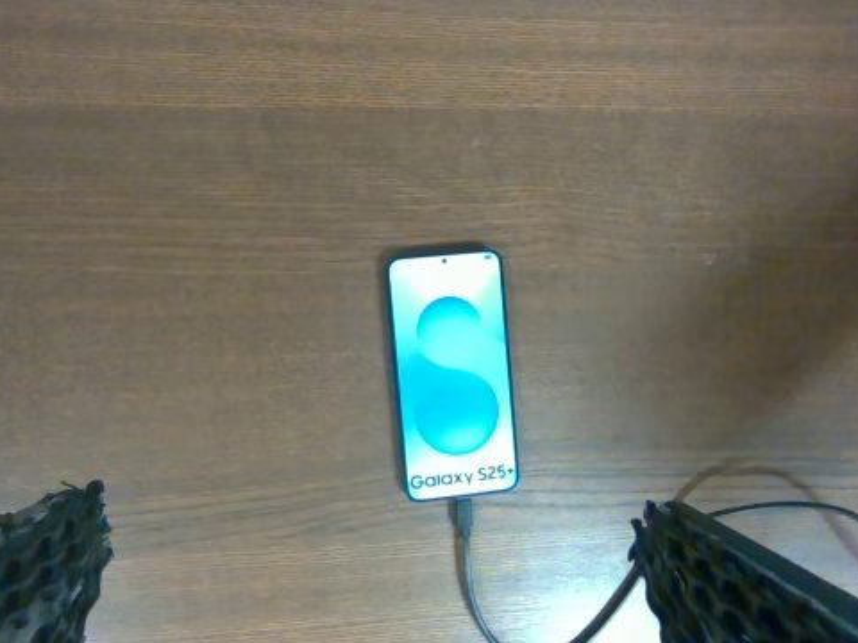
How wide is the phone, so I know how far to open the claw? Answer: about 7.6 cm
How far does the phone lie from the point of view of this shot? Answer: about 37.3 cm
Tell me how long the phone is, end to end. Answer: about 15.8 cm
